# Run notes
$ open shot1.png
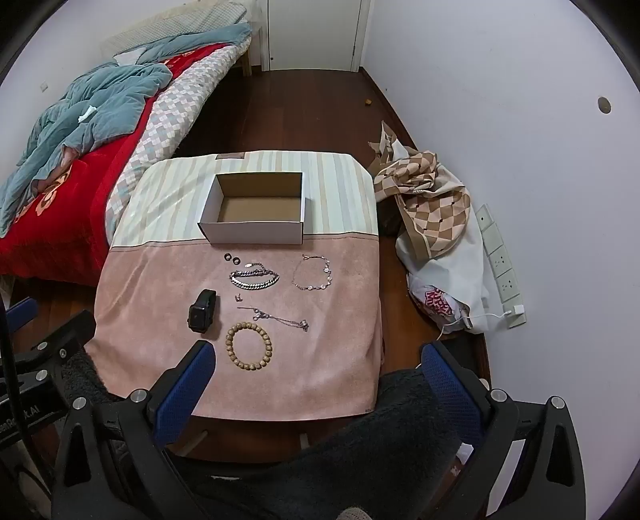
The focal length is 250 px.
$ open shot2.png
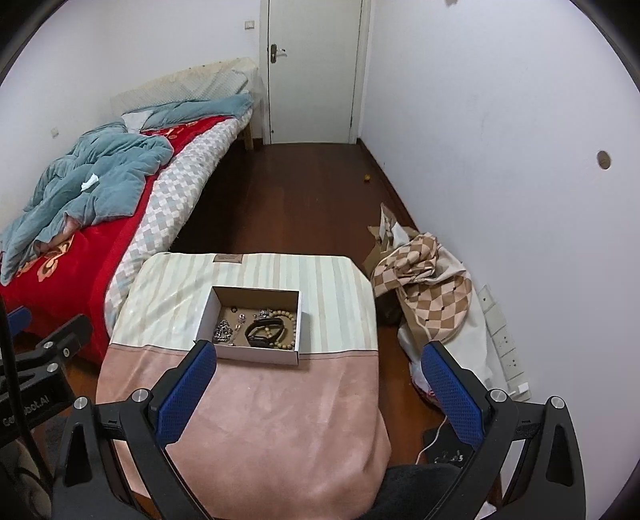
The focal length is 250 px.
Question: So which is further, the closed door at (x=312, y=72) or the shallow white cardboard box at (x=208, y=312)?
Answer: The closed door

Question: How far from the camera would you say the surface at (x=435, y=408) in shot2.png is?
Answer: Around 74.0 cm

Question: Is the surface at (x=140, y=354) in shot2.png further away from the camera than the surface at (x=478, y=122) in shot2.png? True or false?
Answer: False

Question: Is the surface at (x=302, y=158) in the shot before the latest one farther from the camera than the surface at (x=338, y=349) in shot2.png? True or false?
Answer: True

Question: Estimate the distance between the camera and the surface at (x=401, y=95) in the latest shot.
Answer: Around 119.6 cm

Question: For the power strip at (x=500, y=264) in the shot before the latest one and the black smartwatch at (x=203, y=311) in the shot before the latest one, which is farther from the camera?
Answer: The power strip

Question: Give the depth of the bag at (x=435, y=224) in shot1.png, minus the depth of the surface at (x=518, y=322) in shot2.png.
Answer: 20.4 cm

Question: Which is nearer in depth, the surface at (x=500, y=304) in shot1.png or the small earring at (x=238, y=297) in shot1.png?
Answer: The small earring at (x=238, y=297) in shot1.png

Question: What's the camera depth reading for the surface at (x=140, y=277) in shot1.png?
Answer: Around 39.3 cm

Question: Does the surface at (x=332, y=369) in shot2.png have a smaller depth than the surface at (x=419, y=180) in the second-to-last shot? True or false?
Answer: True

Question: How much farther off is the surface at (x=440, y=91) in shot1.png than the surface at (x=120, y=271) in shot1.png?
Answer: Around 43.4 cm

